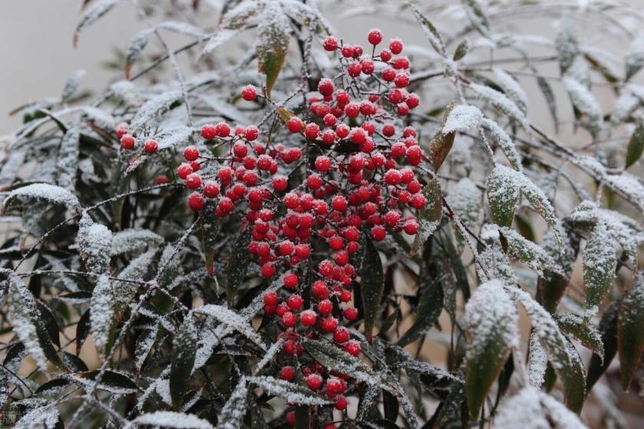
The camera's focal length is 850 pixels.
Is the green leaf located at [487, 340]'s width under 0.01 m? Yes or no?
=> No
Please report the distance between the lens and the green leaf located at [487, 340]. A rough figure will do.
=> About 0.35 m
